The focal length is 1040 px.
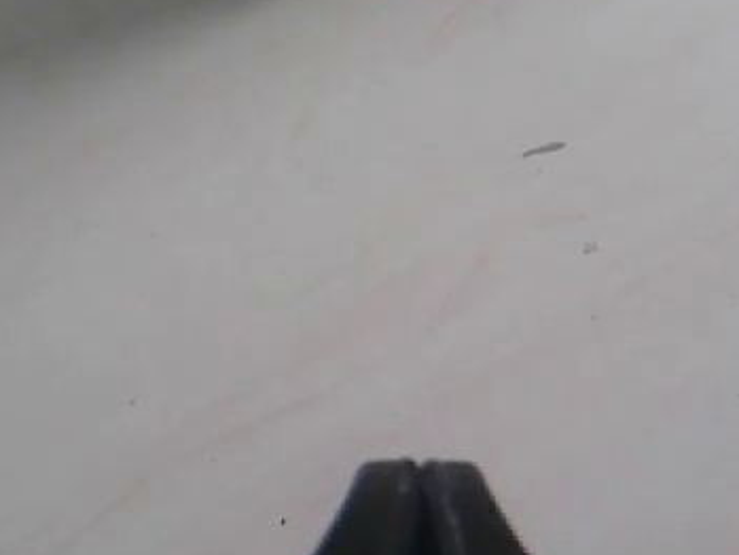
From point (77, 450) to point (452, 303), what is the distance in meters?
0.11

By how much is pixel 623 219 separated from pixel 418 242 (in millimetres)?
62

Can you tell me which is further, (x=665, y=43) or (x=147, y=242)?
(x=665, y=43)

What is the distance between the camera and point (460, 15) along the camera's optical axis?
0.30 meters

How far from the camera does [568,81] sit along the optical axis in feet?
1.00

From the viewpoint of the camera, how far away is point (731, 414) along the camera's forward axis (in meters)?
0.30

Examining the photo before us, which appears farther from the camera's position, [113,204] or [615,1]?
[615,1]

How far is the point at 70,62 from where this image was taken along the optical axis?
28.9 centimetres

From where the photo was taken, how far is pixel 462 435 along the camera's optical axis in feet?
0.96

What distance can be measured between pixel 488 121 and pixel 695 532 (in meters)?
0.13

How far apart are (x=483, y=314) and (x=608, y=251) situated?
42mm

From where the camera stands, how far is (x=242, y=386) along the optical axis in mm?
286

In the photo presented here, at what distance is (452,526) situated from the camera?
0.323ft

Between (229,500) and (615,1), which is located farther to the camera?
(615,1)

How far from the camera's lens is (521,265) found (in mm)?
299

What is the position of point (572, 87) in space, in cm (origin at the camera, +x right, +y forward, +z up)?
(6.0, 30.6, 5.6)

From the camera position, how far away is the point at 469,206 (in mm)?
299

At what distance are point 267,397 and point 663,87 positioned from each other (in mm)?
149

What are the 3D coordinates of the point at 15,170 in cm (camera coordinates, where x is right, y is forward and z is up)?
(-9.4, 28.5, 2.9)

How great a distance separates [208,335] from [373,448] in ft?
0.18

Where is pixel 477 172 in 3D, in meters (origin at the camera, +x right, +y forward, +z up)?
(0.031, 0.300, 0.030)
